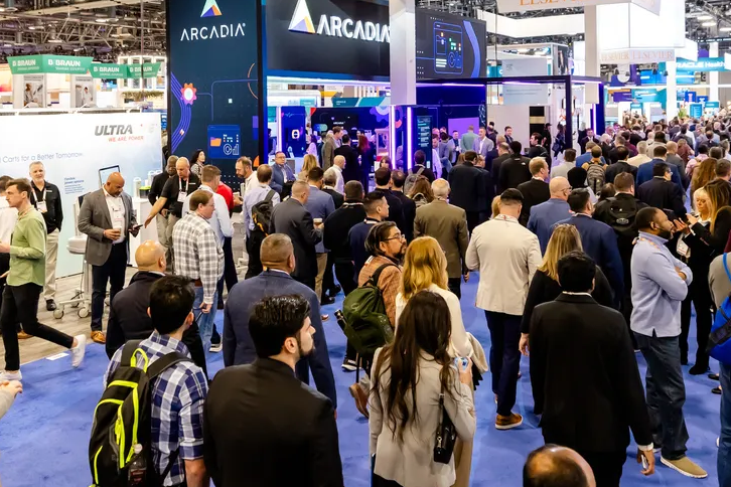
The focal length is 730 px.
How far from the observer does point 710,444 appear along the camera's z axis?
15.4ft

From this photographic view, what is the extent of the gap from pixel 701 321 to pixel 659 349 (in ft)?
5.81

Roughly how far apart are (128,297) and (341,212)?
9.27ft

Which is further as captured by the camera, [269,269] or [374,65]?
[374,65]

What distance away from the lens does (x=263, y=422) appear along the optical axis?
2128mm

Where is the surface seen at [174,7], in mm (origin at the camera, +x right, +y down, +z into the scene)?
(-2751, -3396, 9921)

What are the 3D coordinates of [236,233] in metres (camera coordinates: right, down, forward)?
(-1.22, -0.12, 6.83)

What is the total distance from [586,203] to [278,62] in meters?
5.77

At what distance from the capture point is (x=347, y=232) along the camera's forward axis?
5999 millimetres

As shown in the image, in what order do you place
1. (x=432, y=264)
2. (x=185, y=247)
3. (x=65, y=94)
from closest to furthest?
(x=432, y=264) < (x=185, y=247) < (x=65, y=94)

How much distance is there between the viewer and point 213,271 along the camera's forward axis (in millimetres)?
5117

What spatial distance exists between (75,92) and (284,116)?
7.14m

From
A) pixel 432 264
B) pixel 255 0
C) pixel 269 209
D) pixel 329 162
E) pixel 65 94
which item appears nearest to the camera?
pixel 432 264

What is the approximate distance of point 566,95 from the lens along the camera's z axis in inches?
663

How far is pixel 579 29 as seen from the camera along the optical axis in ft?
52.6

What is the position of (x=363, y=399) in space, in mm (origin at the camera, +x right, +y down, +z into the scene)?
(-13, 604, 3036)

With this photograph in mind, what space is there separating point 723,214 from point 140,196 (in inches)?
262

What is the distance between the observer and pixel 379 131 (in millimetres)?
15002

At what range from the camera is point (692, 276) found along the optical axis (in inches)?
212

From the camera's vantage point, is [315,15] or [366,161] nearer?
[315,15]

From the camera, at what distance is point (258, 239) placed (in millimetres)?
6607

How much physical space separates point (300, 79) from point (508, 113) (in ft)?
33.4

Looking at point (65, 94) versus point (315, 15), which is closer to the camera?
point (315, 15)
